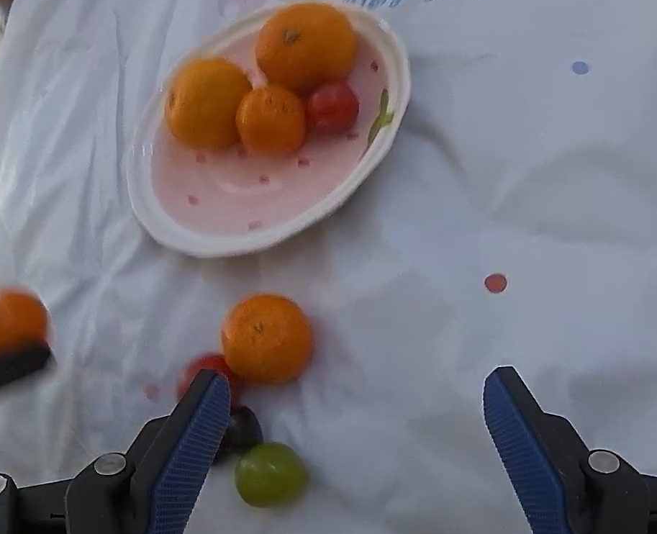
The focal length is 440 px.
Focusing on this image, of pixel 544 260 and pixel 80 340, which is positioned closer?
pixel 544 260

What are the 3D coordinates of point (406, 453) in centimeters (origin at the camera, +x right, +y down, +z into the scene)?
(3.2, 8.0, 17.5)

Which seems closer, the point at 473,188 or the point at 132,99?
the point at 473,188

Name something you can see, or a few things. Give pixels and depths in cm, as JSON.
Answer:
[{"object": "green fruit", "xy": [270, 473], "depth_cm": 17.7}, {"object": "white cloth", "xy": [625, 213], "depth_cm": 17.1}, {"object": "small red tomato", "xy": [333, 108], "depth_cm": 23.9}, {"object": "pink plate", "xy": [173, 231], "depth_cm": 25.2}]

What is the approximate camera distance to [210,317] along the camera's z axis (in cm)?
24.1

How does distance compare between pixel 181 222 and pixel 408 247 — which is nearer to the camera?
pixel 408 247

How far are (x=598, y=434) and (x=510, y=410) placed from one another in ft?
0.277

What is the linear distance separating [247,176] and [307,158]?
1.65 inches

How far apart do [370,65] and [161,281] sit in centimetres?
18.5

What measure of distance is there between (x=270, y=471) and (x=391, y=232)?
0.126 metres

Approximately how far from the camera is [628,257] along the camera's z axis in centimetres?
16.5

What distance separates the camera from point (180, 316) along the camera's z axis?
9.74 inches

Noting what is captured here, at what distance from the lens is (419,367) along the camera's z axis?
18.7 centimetres

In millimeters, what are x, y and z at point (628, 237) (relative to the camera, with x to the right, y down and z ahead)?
(136, -13, 168)

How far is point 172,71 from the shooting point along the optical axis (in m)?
0.300

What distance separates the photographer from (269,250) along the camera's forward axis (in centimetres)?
24.2

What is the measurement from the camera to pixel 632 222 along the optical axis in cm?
16.9

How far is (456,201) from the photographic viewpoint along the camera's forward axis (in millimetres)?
210
